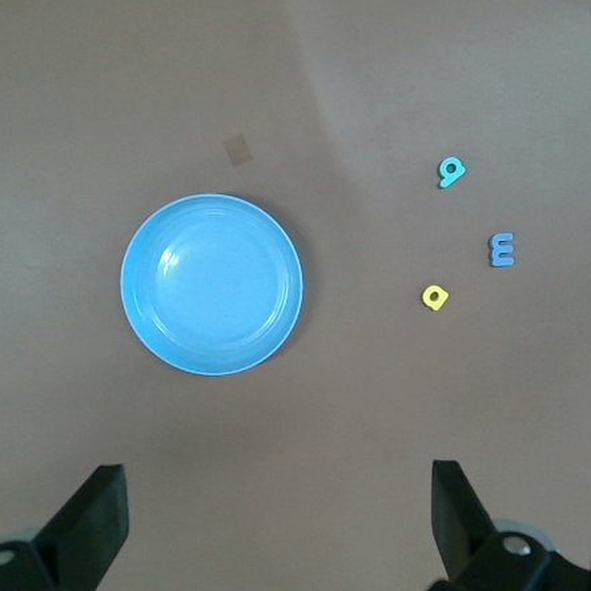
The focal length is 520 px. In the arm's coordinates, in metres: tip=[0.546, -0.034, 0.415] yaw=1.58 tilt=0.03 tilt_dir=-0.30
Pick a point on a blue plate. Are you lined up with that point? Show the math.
Blue plate: pixel (210, 270)
Where the gripper would land: (308, 289)
Error right in the image: about -0.109 m
Error up in the image: about 0.024 m
Image right, in the arm's axes = (cos(yaw), sin(yaw)) = (cos(1.58), sin(1.58)) = (-0.009, 1.000)
Image up, in the arm's axes = (-sin(yaw), cos(yaw)) = (-1.000, -0.009)
Move = error right * image right + error up * image up = -0.109 * (-0.009, 1.000) + 0.024 * (-1.000, -0.009) = (-0.023, -0.109) m
New position = tip + move = (0.546, -0.034) + (-0.023, -0.109) = (0.523, -0.143) m
Distance to move = sqrt((-0.023)^2 + (-0.109)^2) = 0.111 m
Lined up (within 0.02 m)? 0.111 >= 0.02, so no
